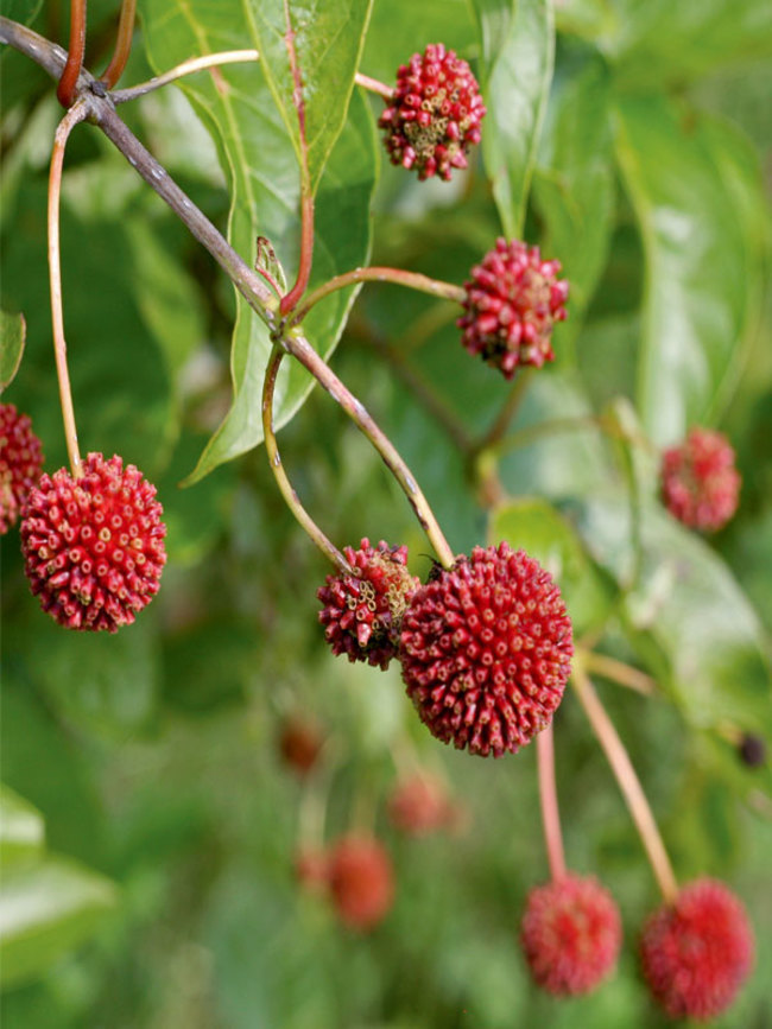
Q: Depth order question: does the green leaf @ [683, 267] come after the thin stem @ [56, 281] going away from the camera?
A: Yes
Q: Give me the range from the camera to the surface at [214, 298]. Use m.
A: 0.338m
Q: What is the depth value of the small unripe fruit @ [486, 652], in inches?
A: 7.3in
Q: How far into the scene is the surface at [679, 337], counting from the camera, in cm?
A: 31.0cm
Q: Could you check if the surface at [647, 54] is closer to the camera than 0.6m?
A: Yes
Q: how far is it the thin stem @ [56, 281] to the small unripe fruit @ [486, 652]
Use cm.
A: 5.6cm
